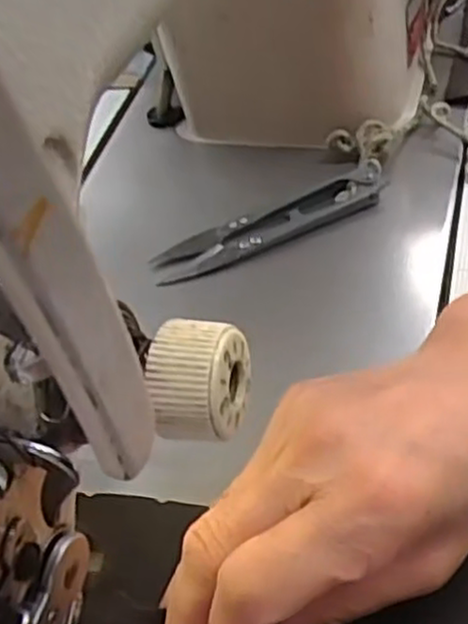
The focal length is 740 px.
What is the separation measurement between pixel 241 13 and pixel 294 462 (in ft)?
0.733

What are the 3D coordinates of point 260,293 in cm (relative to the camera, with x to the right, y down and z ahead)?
(1.2, -0.7, 32.2)

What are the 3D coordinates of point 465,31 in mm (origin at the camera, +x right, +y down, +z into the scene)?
(126, -152, 402)

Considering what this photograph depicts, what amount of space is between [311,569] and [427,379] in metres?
0.066

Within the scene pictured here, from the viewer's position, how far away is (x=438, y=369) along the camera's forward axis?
0.206m

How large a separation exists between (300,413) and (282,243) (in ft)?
0.474

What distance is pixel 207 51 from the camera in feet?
1.157

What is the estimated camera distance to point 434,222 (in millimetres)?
327

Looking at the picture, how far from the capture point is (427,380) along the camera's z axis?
0.201 meters

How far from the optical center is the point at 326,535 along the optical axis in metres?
0.165

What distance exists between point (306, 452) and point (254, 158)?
216 mm

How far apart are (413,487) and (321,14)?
0.226 meters

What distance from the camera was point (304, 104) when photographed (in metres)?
0.361

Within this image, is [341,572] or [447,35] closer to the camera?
[341,572]

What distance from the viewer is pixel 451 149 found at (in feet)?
1.153

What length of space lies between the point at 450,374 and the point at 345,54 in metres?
0.186

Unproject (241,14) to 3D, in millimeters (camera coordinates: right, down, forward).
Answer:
(5, -126, 332)

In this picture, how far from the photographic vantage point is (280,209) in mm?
331

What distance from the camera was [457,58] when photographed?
1.284 ft
